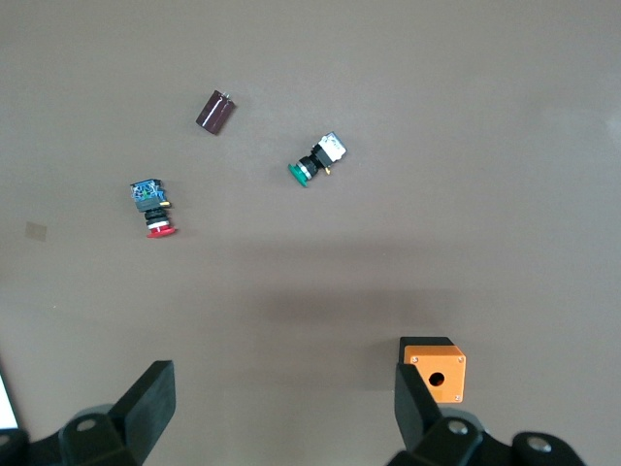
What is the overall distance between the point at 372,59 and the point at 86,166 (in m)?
0.43

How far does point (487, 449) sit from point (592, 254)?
587mm

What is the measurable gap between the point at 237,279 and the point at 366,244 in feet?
0.65

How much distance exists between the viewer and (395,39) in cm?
50.5

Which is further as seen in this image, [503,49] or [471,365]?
[471,365]

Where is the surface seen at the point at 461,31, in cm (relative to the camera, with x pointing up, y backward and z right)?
(27.5, -50.5, 20.1)

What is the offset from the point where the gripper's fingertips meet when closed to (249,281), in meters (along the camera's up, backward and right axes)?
(-0.009, -0.395, -0.083)

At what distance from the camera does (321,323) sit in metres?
0.57

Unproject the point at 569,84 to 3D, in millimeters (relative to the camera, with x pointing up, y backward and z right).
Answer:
(208, -517, 356)

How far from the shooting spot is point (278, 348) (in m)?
0.57

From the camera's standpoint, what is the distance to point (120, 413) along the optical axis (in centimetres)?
11.4

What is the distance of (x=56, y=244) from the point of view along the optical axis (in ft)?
1.80

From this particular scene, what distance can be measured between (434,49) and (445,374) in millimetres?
446

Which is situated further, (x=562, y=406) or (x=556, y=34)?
(x=562, y=406)

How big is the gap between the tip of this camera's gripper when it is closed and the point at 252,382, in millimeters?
462

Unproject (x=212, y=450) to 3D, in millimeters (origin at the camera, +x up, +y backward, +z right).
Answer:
(-350, -602, -162)

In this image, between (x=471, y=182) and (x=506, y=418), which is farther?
(x=506, y=418)

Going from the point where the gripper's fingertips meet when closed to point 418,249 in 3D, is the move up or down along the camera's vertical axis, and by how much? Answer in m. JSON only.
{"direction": "up", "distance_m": 0.038}

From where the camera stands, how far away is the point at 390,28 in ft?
1.65

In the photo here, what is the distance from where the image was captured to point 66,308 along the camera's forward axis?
1.848ft

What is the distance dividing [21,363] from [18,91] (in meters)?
0.40

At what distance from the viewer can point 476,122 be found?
0.52 meters

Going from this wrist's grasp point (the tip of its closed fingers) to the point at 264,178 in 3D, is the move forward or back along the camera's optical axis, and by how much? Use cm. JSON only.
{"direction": "forward", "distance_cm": 37.0}

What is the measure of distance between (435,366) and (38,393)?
0.61 meters

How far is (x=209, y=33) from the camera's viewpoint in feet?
1.65
